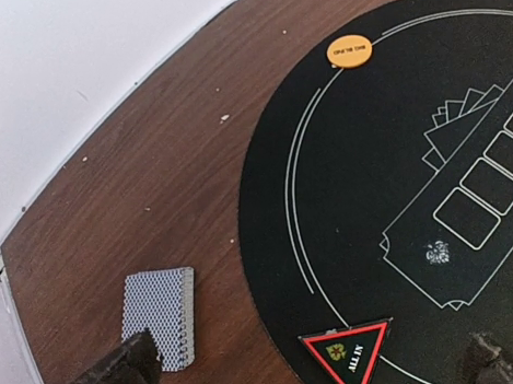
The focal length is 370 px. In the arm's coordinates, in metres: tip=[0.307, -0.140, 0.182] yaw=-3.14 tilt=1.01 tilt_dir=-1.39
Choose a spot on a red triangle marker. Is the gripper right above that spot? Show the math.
Red triangle marker: pixel (347, 352)
Where the gripper would land: (372, 368)
Offset right in the picture ~ -0.018 m
Offset up in the picture ~ 0.012 m
Picture right, in the arm's axes = (cos(yaw), sin(yaw)) = (cos(-3.14), sin(-3.14)) = (-1.000, -0.002)
Picture up, in the arm's axes = (-sin(yaw), cos(yaw)) = (0.002, -1.000)
Move = offset right * picture right + offset up * picture up = -0.018 * (-1.000, -0.002) + 0.012 * (0.002, -1.000) = (0.018, -0.012) m
Target = tip + move = (0.307, -0.140) + (0.018, -0.012) = (0.325, -0.152) m
Distance to move = sqrt(0.018**2 + (-0.012)**2) = 0.022 m
Lined up (within 0.02 m)? 0.022 >= 0.02, so no
